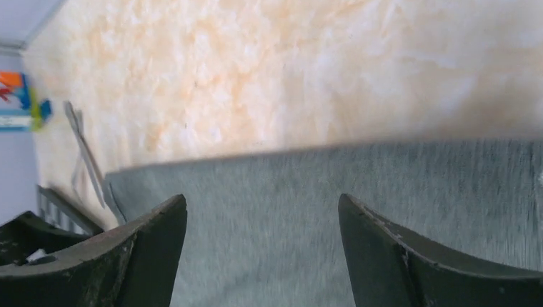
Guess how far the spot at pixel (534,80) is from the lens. roughly 5.7 in
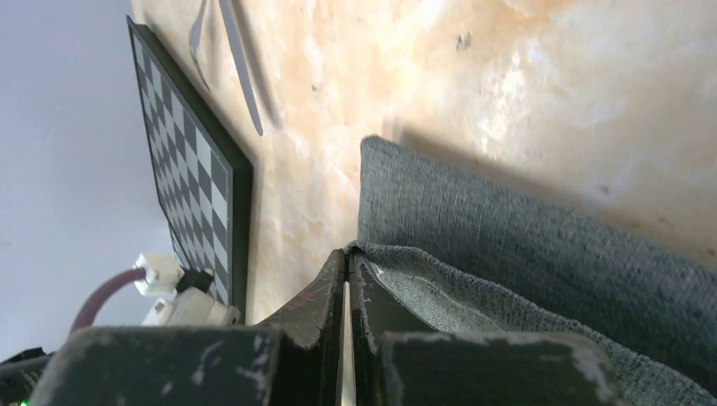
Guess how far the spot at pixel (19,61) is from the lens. roughly 19.1 in
